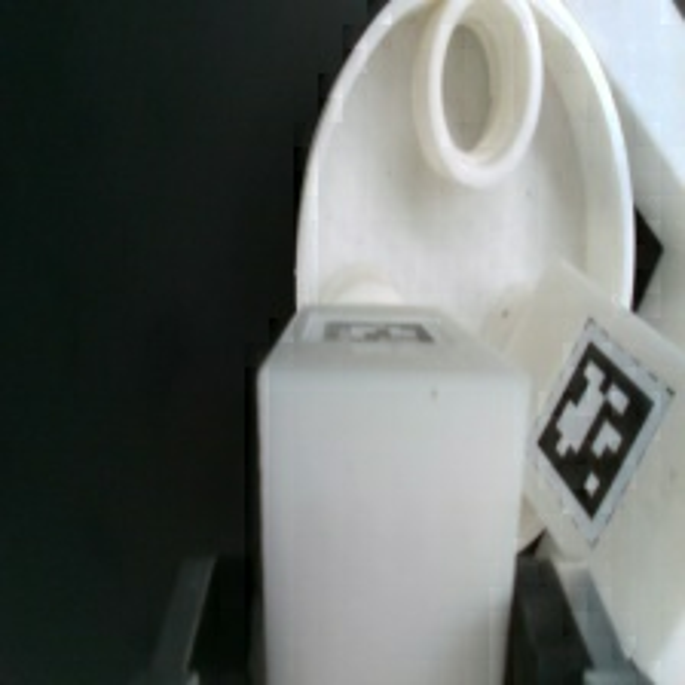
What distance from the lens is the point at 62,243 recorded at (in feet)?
0.513

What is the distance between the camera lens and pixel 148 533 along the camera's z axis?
16.9 cm

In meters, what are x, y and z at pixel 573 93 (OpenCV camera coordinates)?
(0.073, -0.044, 0.157)

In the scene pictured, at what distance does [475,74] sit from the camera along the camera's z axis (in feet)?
0.526

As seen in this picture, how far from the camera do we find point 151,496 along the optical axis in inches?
6.61

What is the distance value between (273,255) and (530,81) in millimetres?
86

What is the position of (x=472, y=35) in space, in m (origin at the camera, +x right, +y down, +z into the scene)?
(0.041, -0.055, 0.158)

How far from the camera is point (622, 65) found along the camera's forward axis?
0.141 metres

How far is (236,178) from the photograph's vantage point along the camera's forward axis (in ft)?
0.526

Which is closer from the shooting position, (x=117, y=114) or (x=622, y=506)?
(x=622, y=506)

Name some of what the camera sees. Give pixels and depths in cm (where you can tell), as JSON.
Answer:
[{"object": "held leg", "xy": [399, 490]}, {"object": "round socket", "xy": [475, 93], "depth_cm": 16.1}, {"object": "seat", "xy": [429, 215], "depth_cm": 15.9}]

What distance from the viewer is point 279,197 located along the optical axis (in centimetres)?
16.2

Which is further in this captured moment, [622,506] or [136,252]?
[136,252]

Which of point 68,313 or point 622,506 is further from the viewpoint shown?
point 68,313

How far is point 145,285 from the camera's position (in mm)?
160

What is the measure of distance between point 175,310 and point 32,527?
0.065m

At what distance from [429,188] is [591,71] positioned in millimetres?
51

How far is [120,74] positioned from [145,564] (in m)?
0.093
